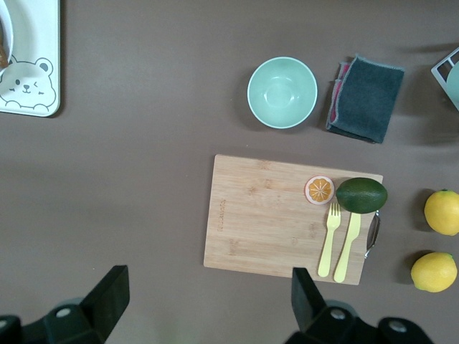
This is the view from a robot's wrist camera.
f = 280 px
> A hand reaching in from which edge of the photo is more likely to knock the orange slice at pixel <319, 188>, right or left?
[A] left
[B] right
B
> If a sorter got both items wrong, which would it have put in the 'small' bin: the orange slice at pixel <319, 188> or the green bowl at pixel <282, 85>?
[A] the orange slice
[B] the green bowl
B
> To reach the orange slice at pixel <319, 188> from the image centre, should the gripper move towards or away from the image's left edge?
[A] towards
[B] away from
B
